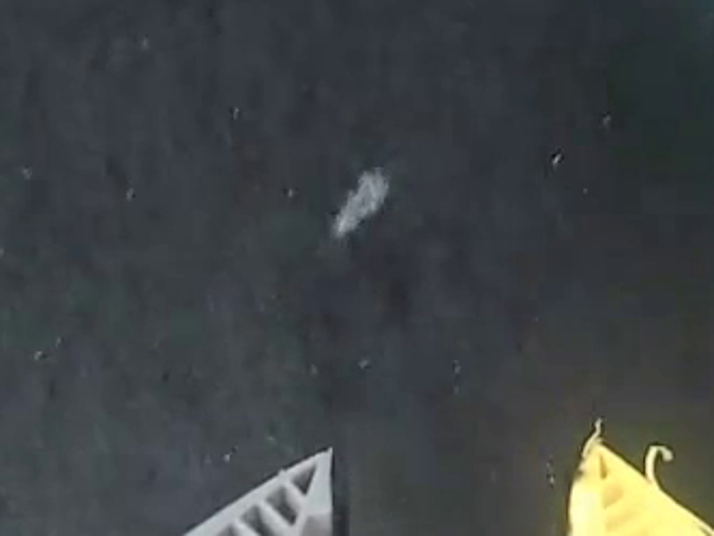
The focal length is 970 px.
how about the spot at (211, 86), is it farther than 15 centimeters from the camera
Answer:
yes
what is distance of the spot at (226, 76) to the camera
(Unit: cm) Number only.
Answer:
22.8
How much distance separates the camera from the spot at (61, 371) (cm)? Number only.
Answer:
24.1
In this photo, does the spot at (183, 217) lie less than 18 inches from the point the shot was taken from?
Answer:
yes
